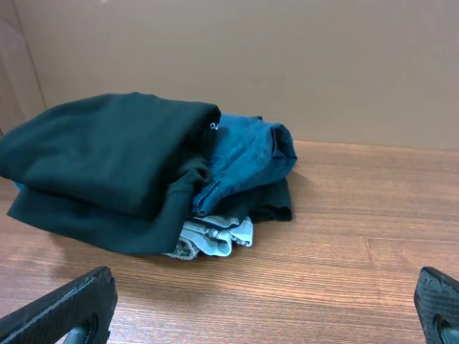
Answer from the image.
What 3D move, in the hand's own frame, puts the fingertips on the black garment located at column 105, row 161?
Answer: The gripper should go 15.9 centimetres left, 5.1 centimetres down and 20.7 centimetres forward.
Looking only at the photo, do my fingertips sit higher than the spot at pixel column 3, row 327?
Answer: Yes.
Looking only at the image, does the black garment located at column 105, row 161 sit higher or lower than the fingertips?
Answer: In the image, the black garment located at column 105, row 161 appears higher than the fingertips.
